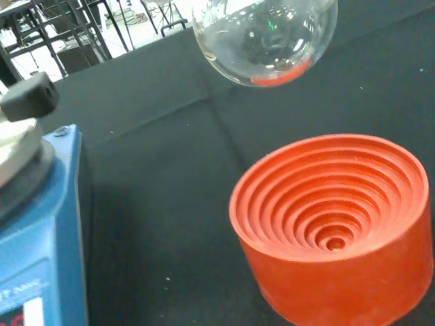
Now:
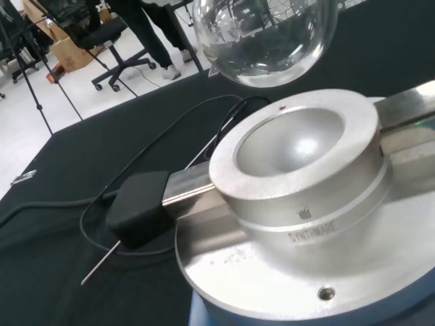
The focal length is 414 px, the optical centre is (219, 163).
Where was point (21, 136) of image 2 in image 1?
out of view
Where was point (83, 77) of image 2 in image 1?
out of view
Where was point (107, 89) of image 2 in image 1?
out of view
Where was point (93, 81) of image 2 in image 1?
out of view
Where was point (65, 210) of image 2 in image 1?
out of view
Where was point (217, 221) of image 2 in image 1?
out of view
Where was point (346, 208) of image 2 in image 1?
out of view
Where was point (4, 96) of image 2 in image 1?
out of view
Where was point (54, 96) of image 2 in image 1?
out of view
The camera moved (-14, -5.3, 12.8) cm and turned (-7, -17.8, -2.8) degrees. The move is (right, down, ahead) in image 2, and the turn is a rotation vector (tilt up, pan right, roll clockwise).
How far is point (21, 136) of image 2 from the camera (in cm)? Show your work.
Same point in image 1: out of view, so can't triangulate
Depth by eye ≈ 392.2 cm
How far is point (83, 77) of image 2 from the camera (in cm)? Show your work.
Same point in image 1: out of view, so can't triangulate
Depth by eye ≈ 492.9 cm
